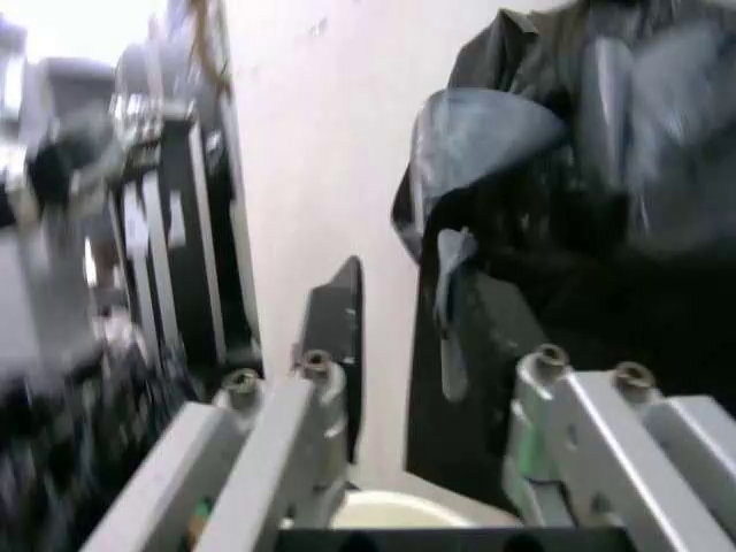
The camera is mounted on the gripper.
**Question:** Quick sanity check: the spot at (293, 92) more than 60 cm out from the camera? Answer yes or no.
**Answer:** Yes

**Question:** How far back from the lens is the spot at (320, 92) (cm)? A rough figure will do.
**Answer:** 66 cm

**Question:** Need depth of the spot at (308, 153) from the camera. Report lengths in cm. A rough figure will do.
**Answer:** 70 cm

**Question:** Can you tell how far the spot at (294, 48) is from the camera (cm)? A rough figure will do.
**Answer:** 70 cm

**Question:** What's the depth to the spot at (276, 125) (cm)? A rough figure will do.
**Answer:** 77 cm

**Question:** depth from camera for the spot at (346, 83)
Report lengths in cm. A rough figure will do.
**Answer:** 61 cm

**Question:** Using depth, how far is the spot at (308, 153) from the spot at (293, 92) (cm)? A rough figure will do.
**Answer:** 10 cm

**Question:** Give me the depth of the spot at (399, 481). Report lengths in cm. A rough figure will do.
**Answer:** 63 cm

